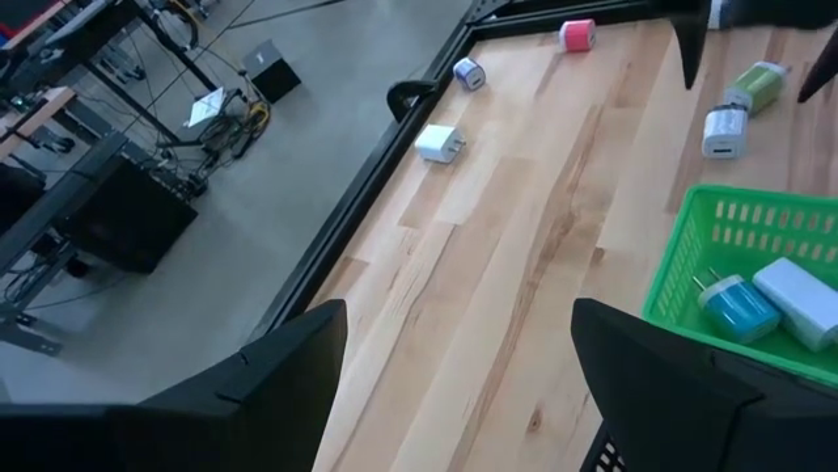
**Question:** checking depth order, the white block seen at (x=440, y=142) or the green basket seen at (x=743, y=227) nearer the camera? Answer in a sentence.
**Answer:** Between the white block seen at (x=440, y=142) and the green basket seen at (x=743, y=227), the one closer to the camera is the green basket.

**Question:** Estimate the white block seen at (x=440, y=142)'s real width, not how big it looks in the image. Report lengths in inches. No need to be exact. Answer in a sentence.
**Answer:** Edge to edge, the white block seen at (x=440, y=142) spans 2 inches.

